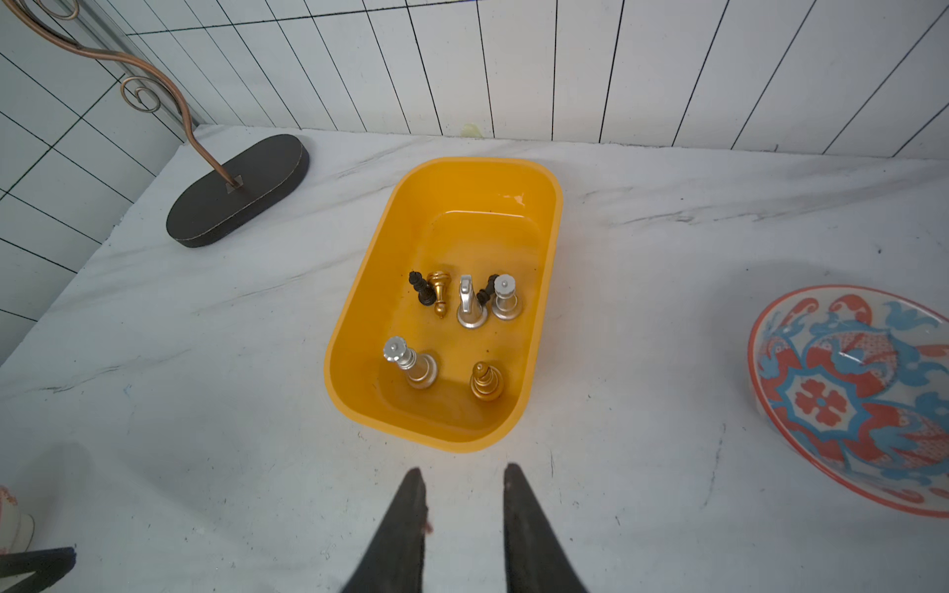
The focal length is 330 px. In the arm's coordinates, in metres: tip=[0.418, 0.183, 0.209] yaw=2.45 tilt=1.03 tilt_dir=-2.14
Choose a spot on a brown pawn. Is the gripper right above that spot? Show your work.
Brown pawn: at (486, 381)
Where the gripper would land: (510, 504)
Gap right in the image ≈ -0.012 m
Gap up in the image ≈ 0.077 m
Image right, in the arm's axes = (cos(yaw), sin(yaw)) = (cos(2.45), sin(2.45)) = (-0.770, 0.638)
Image up, in the arm's axes = (-sin(yaw), cos(yaw)) = (-0.638, -0.770)
Move = gap right × image right + gap up × image up = -0.012 × (-0.770, 0.638) + 0.077 × (-0.638, -0.770) = (-0.040, -0.067) m
Target = tip + move = (0.418, 0.183) + (-0.040, -0.067) = (0.378, 0.116) m
Length of the move = √((-0.040)² + (-0.067)²) = 0.078 m
Lined up (within 0.02 m)? 0.078 ≥ 0.02, so no
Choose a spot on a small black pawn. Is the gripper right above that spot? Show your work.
Small black pawn: at (423, 287)
Where the gripper would land: (510, 504)
Gap right in the image ≈ -0.072 m
Gap up in the image ≈ 0.169 m
Image right, in the arm's axes = (cos(yaw), sin(yaw)) = (cos(2.45), sin(2.45)) = (-0.770, 0.638)
Image up, in the arm's axes = (-sin(yaw), cos(yaw)) = (-0.638, -0.770)
Move = gap right × image right + gap up × image up = -0.072 × (-0.770, 0.638) + 0.169 × (-0.638, -0.770) = (-0.052, -0.176) m
Target = tip + move = (0.418, 0.183) + (-0.052, -0.176) = (0.366, 0.007) m
Length of the move = √((-0.052)² + (-0.176)²) = 0.184 m
Lined up (within 0.02 m)? 0.184 ≥ 0.02, so no
